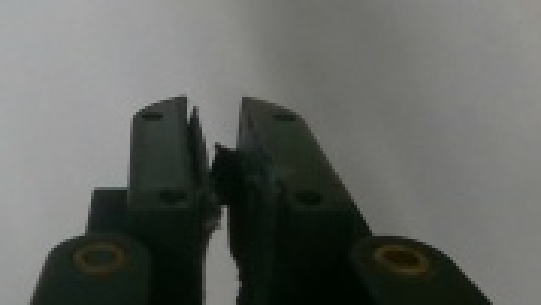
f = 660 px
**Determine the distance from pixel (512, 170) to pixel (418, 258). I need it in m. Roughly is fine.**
about 0.20 m

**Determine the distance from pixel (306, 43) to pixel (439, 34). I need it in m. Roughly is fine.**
about 0.05 m

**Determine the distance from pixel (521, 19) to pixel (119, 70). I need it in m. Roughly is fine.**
about 0.15 m

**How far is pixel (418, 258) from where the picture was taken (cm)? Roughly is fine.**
about 8 cm

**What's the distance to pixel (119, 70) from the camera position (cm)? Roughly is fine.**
about 23 cm

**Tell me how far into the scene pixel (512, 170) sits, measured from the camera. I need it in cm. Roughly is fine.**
about 26 cm

